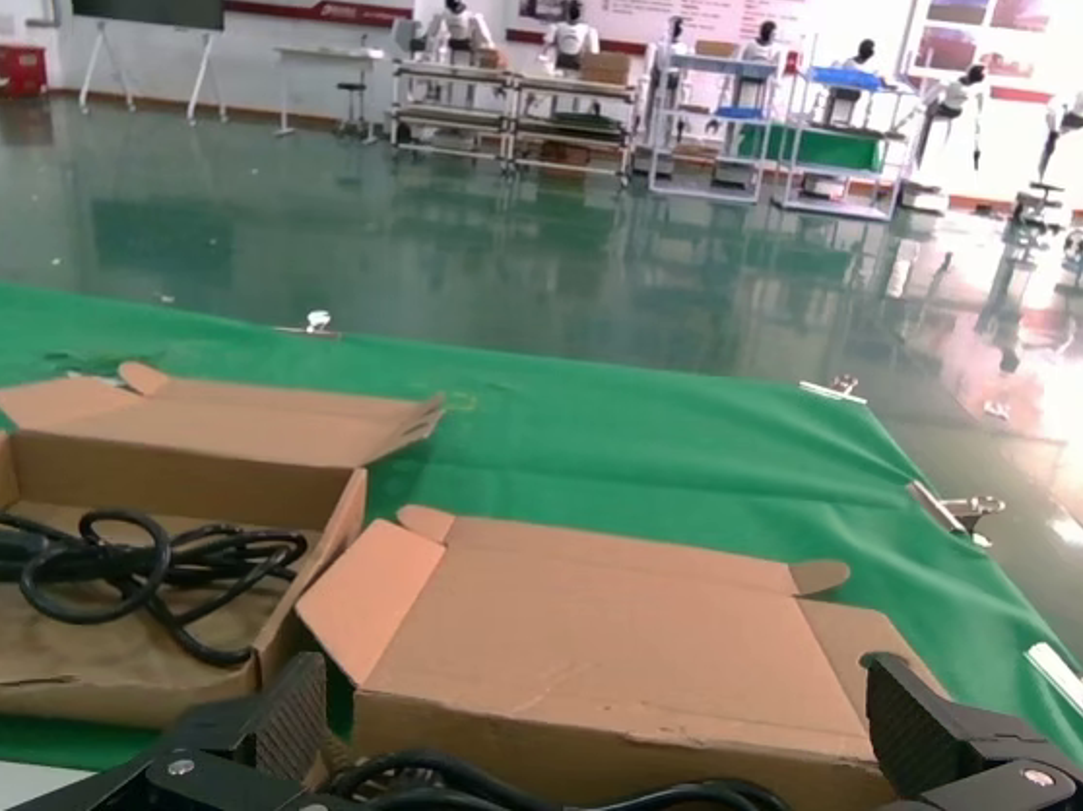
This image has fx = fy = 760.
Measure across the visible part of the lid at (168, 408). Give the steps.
True span ≈ 30.7 cm
Edges: (5, 389), (425, 438)
Span in pixels = √((425 − 5)² + (438 − 389)²) = 423 px
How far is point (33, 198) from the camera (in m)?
3.910
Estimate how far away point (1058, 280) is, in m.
4.734
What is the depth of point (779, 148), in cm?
540.4
